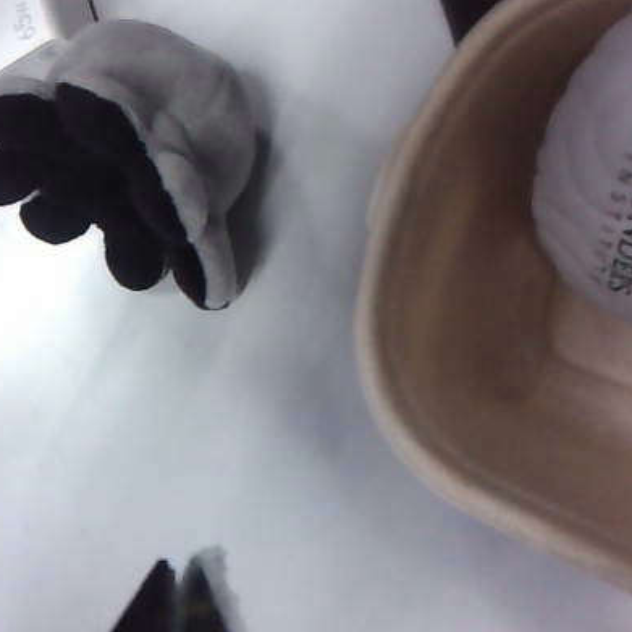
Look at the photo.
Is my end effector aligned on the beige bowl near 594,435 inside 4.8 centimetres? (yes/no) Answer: No.
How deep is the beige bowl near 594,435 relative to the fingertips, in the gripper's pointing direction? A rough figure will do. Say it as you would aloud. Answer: Seven centimetres.
